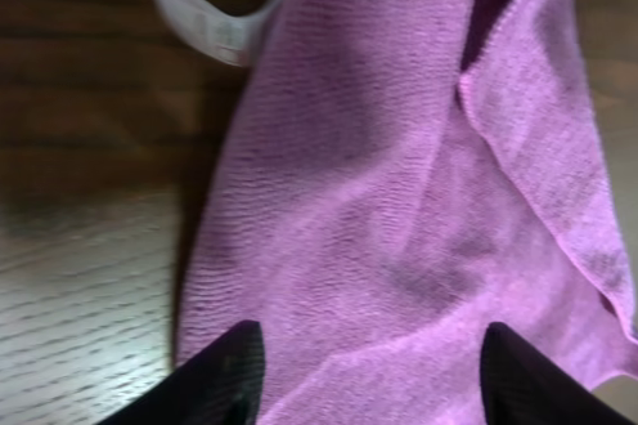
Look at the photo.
- If the end effector travels 3.2 cm straight along where it's pointed, does it stop short of the soft lilac cloth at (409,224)? Reply YES or NO.
- YES.
- how far do the fingers have to go forward to get to the small white tag
- About 5.7 cm.
- Relative to the hand, does the small white tag fall on the left or right?
- Left.
- How far should the hand move laterally to line up with the soft lilac cloth?
- 1.7 cm to the right.
